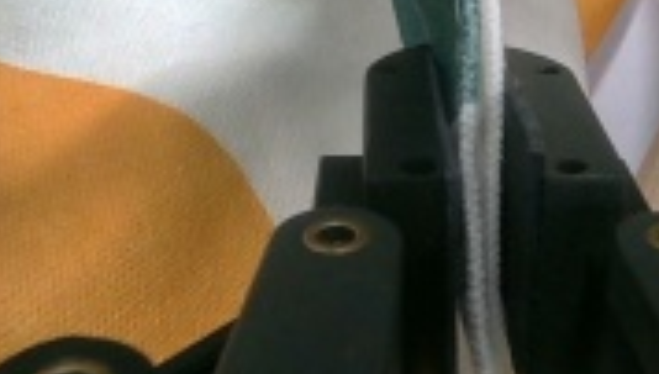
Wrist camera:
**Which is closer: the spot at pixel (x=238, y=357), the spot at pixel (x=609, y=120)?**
the spot at pixel (x=238, y=357)

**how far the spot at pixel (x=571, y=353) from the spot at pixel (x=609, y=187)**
0.7 inches

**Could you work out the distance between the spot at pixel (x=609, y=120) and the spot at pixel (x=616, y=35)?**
1.1 inches

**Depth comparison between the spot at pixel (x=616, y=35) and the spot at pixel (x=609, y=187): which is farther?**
the spot at pixel (x=616, y=35)

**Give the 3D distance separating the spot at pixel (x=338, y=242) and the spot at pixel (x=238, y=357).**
0.8 inches

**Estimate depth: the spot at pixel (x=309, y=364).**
2.5 inches

